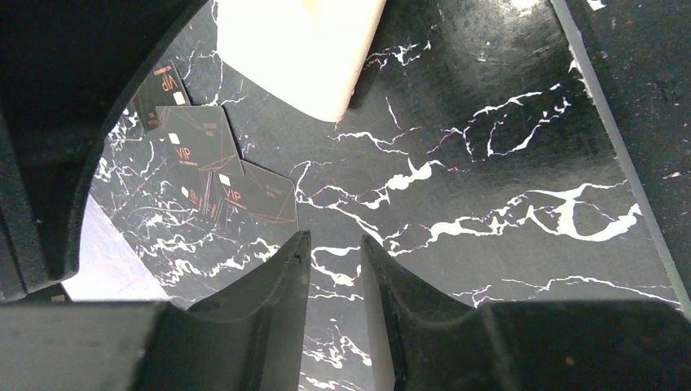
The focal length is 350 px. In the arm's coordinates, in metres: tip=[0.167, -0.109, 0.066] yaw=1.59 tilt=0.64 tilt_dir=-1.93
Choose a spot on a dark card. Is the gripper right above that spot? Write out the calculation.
Dark card: pixel (195, 128)
Where the gripper would land: (394, 179)
Error right in the picture ≈ -0.173 m
Error up in the picture ≈ -0.020 m (measured in the arm's xy plane; from this camera angle, the point appears above the landing spot)
Picture right, in the arm's axes = (cos(yaw), sin(yaw)) = (cos(1.59), sin(1.59)) = (-0.019, 1.000)
Picture up, in the arm's axes = (-sin(yaw), cos(yaw)) = (-1.000, -0.019)
Move = error right · picture right + error up · picture up = -0.173 · (-0.019, 1.000) + (-0.020) · (-1.000, -0.019) = (0.023, -0.173) m
New position = tip + move = (0.167, -0.109) + (0.023, -0.173) = (0.190, -0.282) m
Length of the move = √(0.023² + (-0.173)²) = 0.175 m
Lined up (within 0.02 m)? 0.175 ≥ 0.02, so no
